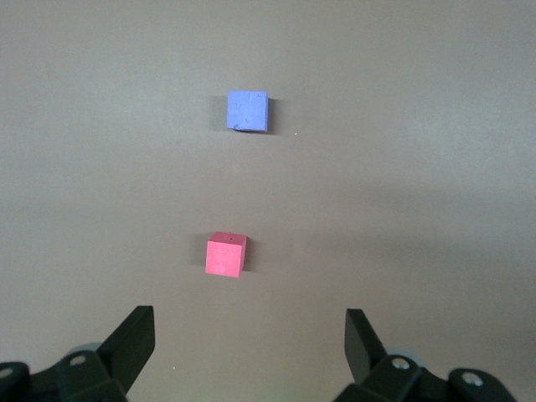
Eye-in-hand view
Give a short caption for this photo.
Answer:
Two colored cubes before a black gripper
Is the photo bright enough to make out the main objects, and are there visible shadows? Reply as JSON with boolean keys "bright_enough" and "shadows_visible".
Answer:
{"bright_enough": true, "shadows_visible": true}
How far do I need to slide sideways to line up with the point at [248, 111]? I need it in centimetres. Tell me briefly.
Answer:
2.5cm left, more or less.
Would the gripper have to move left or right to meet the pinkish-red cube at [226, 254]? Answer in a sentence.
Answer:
I'm going with left.
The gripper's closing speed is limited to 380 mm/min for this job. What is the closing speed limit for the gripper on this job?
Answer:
The gripper's closing speed limit is 380 mm/min.
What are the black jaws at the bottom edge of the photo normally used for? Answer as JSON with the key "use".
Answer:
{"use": "gripping and holding objects"}
